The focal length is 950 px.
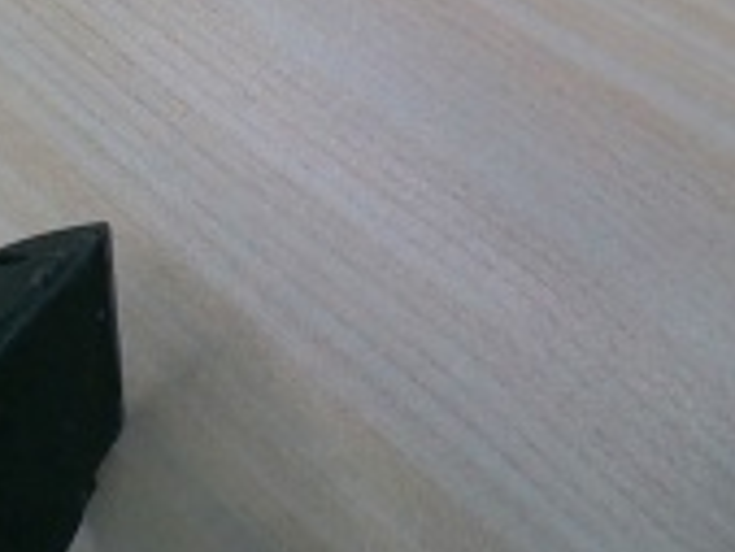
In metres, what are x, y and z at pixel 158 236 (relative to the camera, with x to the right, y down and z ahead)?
(-0.024, -0.005, 0.113)

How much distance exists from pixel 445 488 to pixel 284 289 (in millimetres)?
29

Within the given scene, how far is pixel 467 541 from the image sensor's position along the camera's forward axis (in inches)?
3.83

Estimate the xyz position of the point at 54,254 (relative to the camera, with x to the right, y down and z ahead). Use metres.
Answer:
(-0.026, -0.002, 0.079)

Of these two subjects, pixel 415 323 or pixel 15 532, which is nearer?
pixel 15 532

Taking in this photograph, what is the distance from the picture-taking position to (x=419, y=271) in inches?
4.32

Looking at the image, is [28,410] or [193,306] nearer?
[28,410]

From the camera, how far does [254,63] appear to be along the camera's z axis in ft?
0.403

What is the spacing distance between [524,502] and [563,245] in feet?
0.098

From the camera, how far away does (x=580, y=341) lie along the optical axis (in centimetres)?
10.5

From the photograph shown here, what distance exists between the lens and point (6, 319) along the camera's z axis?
0.069 meters

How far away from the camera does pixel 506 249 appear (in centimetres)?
11.0

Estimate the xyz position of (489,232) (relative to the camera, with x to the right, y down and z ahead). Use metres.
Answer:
(0.014, -0.005, 0.111)

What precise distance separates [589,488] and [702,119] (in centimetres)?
4.9

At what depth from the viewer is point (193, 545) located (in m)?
0.098

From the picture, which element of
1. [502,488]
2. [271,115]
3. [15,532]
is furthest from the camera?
[271,115]

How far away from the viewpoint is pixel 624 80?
0.120 metres

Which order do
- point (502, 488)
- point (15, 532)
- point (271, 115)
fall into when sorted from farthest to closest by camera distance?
point (271, 115), point (502, 488), point (15, 532)

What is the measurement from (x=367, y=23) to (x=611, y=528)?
70 millimetres

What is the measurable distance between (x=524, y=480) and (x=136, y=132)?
6.3 centimetres

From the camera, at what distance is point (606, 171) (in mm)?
114

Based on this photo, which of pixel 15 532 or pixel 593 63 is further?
pixel 593 63
